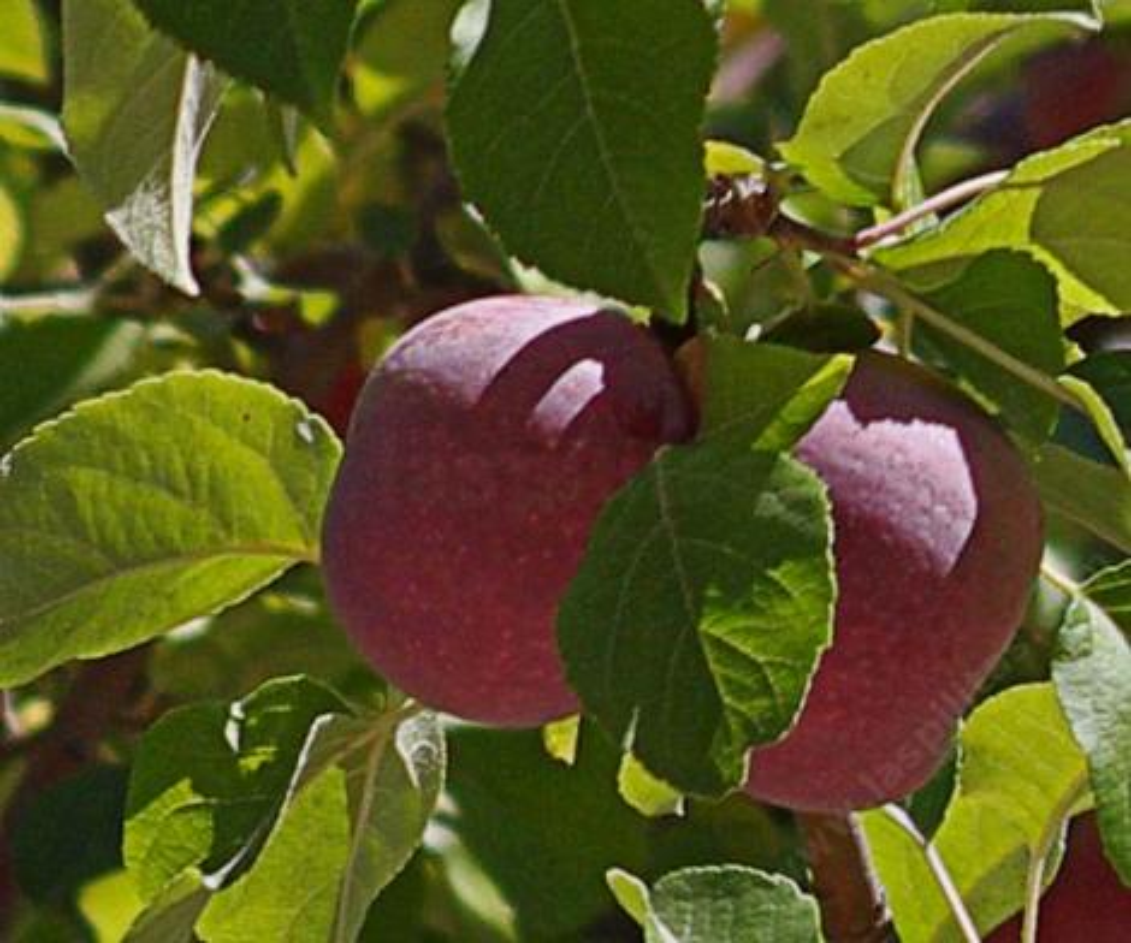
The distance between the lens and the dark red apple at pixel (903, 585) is 77.0 centimeters.
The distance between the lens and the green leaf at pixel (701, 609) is 75.6 centimeters.
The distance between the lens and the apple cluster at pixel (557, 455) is 76.7 centimeters.
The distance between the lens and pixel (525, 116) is 74.2 centimeters.
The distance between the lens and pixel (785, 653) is 74.8 centimeters.
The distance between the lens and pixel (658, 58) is 73.7 centimeters.
